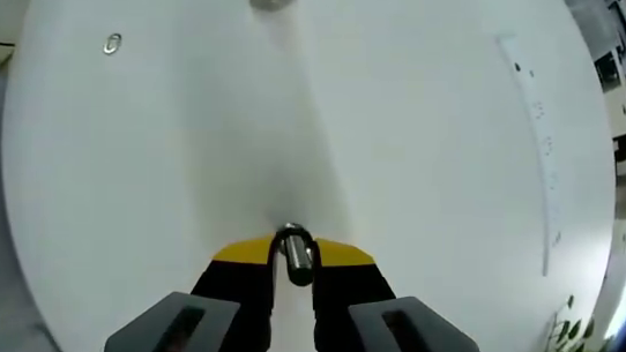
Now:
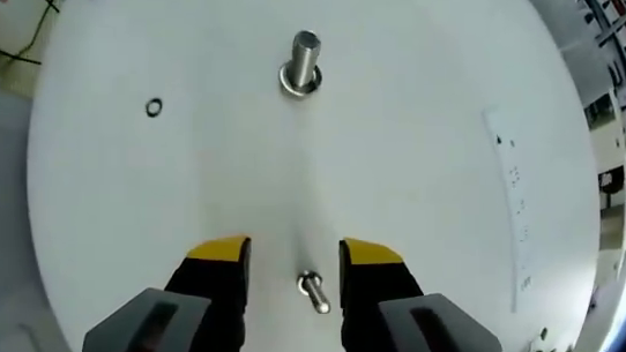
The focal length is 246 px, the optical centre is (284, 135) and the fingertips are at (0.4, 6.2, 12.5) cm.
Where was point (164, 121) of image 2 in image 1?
[125, 54]
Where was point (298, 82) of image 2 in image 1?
out of view
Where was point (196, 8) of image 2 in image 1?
out of view
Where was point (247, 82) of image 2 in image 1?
[214, 0]
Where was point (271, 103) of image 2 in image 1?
[243, 17]
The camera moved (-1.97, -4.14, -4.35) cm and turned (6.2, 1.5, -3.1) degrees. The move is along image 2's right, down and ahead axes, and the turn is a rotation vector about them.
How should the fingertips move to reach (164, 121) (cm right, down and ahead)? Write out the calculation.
In image 1: (125, 54)
Lens distortion: too large to triangulate
Depth by eye ≈ 20.1 cm
Right of the camera ≈ -10.8 cm
Down from the camera ≈ -1.3 cm
From the fingertips = (right, down, depth) − fingertips = (-10.8, -1.3, 20.1) − (0.4, 6.2, 12.5) = (-11.2, -7.5, 7.6) cm
Would closing now pinch that exact spot? no
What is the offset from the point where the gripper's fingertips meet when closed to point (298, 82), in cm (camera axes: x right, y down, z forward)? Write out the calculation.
In image 1: out of view, so can't triangulate
Depth by eye ≈ 19.4 cm
Right of the camera = (x − centre x) × depth ÷ focal length = (298 − 284) × 19.4 ÷ 246 = 1.1 cm
Down from the camera = (y − centre y) × depth ÷ focal length = (82 − 135) × 19.4 ÷ 246 = -4.2 cm
From the fingertips = (right, down, depth) − fingertips = (1.1, -4.2, 19.4) − (0.4, 6.2, 12.5) = (0.7, -10.4, 6.9) cm
Would closing now pinch that exact spot? no
